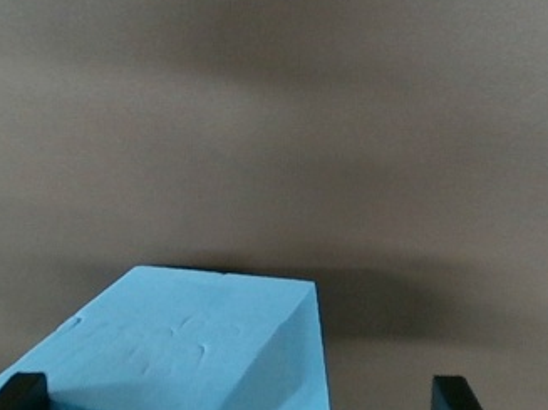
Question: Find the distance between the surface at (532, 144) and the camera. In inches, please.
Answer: about 6.9 in

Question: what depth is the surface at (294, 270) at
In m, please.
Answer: about 0.200 m

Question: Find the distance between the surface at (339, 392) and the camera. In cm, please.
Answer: about 21.9 cm

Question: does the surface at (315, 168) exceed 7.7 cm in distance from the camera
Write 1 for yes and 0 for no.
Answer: 1

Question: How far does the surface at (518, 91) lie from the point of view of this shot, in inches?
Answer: about 6.7 in

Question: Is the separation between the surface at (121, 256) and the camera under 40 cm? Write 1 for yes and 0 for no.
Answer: 1

